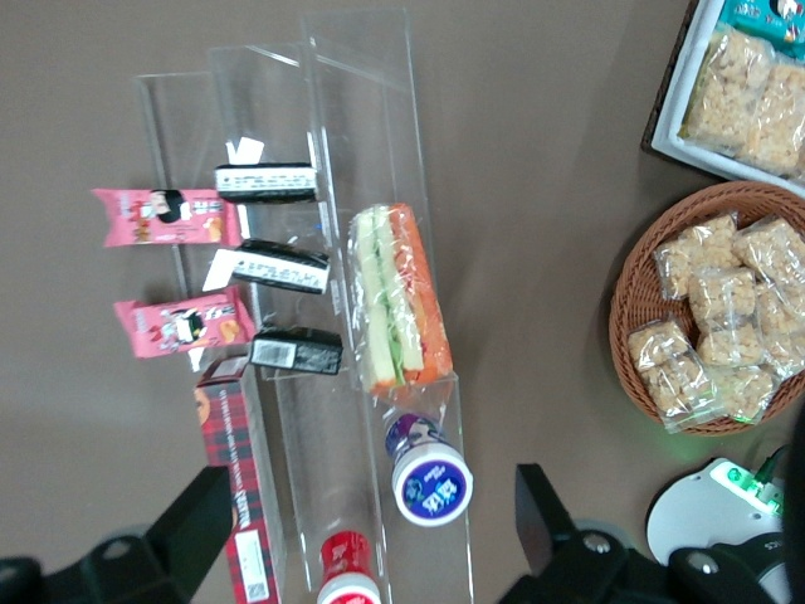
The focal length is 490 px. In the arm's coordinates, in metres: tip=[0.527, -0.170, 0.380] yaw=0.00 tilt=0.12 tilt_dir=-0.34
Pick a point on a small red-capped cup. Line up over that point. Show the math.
Small red-capped cup: at (350, 584)
Where the gripper would land: (366, 350)
Gap right in the picture ≈ -0.020 m
Gap up in the picture ≈ -0.223 m
Picture right, in the arm's axes = (cos(yaw), sin(yaw)) = (cos(0.00), sin(0.00)) = (1.000, 0.000)
Picture up, in the arm's axes = (-sin(yaw), cos(yaw)) = (0.000, 1.000)
Move = gap right × picture right + gap up × picture up = -0.020 × (1.000, 0.000) + (-0.223) × (0.000, 1.000) = (-0.020, -0.223) m
New position = tip + move = (0.527, -0.170) + (-0.020, -0.223) = (0.507, -0.393) m
Distance to move = √((-0.020)² + (-0.223)²) = 0.224 m
Already lined up (within 0.02 m)? 0.224 ≥ 0.02, so no
